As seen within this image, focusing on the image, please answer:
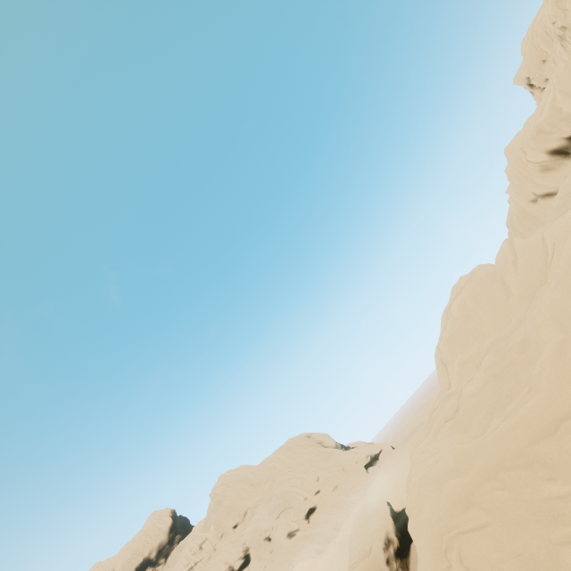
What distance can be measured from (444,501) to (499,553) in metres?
2.80

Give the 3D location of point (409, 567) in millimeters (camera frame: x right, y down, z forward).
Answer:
(13120, 29981, 30312)

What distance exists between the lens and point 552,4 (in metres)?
19.5

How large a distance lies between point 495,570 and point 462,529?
5.05ft

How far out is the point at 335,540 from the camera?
4841 centimetres

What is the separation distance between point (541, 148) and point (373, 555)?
4338cm

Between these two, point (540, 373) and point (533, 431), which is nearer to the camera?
point (533, 431)

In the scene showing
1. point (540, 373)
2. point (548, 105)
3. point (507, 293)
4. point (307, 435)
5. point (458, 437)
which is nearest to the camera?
point (540, 373)

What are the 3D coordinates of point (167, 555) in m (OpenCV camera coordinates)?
(-28.65, 65.40, 69.19)

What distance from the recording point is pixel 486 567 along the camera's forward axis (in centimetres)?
1079

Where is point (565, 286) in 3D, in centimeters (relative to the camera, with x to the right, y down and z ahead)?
(1207, 6, 1232)

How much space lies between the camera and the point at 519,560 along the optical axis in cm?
1016

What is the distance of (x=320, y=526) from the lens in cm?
5188

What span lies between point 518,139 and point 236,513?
82026 mm

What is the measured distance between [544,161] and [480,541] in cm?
2886

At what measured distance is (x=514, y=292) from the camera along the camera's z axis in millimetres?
16062

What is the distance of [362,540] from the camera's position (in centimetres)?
3384

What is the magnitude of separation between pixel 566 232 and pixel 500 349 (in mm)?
6446

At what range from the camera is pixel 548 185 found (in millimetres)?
25562

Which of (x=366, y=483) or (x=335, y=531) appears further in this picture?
(x=366, y=483)

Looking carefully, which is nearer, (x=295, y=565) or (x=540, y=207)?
(x=540, y=207)

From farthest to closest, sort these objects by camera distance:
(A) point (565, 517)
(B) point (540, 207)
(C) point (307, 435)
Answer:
(C) point (307, 435)
(B) point (540, 207)
(A) point (565, 517)

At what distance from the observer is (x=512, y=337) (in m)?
14.8
